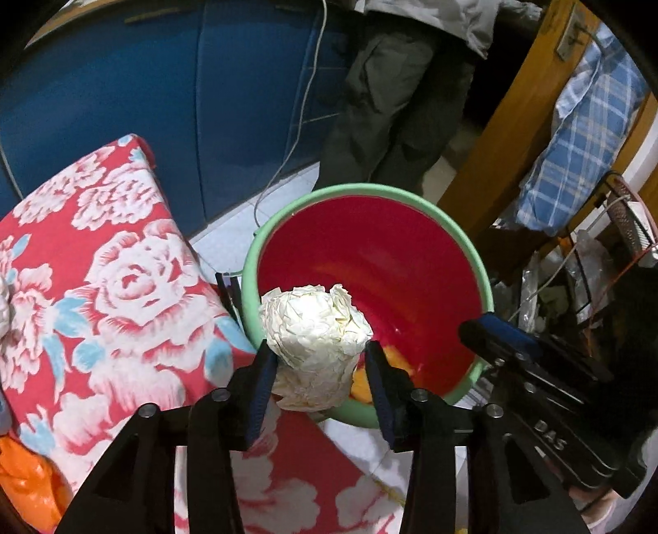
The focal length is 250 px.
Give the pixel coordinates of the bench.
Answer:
(103, 246)

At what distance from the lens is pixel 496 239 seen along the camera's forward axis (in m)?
0.777

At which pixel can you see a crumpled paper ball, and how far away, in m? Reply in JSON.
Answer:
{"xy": [314, 337], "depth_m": 0.098}

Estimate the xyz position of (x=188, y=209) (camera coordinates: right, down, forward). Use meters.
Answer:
(-0.417, -0.221, 0.683)

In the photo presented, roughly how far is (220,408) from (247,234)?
85.5 centimetres

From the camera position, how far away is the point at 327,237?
0.306 metres

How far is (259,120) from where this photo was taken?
2.155 feet

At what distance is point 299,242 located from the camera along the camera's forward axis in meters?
0.282

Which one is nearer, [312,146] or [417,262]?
[417,262]

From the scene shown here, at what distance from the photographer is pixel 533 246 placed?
651 millimetres

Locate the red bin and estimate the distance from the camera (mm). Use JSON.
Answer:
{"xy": [369, 193], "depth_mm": 275}

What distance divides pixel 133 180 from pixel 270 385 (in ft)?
0.799

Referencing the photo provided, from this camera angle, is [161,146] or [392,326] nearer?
[392,326]

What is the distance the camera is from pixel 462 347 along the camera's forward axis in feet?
0.778

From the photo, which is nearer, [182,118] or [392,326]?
[392,326]

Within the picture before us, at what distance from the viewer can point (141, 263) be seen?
15.0 cm

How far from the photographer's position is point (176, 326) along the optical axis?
0.136m

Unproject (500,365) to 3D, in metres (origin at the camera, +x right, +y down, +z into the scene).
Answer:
(0.102, 0.048, 0.115)

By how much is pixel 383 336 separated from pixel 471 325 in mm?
270

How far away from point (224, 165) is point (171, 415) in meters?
0.781
